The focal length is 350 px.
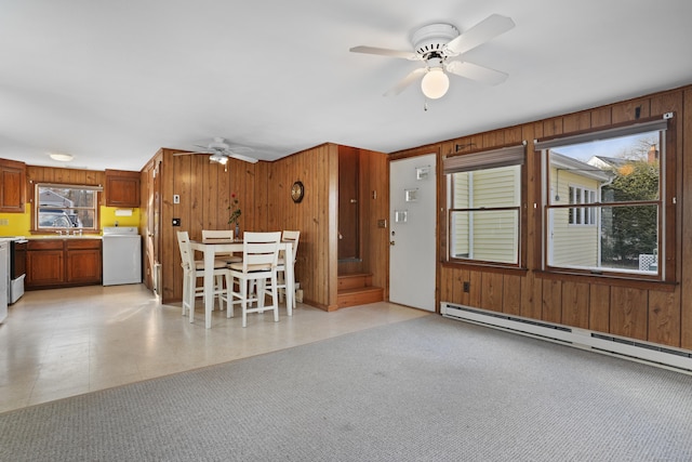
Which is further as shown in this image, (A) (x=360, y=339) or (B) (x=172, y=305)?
(B) (x=172, y=305)

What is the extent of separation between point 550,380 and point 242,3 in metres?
3.23

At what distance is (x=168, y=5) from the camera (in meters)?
1.83

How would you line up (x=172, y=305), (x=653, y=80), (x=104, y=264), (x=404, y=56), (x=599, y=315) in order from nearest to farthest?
(x=404, y=56) → (x=653, y=80) → (x=599, y=315) → (x=172, y=305) → (x=104, y=264)

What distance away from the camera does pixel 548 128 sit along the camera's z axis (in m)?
3.60

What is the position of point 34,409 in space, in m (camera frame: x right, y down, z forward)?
(-1.93, 1.10, 2.13)

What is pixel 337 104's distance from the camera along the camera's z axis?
3.27 metres

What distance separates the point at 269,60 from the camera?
7.95 feet

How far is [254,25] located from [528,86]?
217 centimetres

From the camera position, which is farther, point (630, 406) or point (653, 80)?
point (653, 80)

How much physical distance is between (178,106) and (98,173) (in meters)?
5.26

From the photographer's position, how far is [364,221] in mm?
5797

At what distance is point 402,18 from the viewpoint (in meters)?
1.94

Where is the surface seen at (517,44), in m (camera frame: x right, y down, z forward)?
(1.09, -1.18, 2.20)

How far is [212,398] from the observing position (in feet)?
7.52

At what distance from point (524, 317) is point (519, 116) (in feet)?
7.01

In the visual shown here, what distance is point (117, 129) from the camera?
4176mm

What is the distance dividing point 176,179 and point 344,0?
14.3 feet

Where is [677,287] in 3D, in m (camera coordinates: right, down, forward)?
(2.72, 0.46, 2.83)

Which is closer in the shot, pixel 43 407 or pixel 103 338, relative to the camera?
pixel 43 407

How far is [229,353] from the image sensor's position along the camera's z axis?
3.12 meters

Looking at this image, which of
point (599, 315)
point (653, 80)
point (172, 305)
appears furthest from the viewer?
point (172, 305)

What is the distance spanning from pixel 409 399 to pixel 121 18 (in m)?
2.88
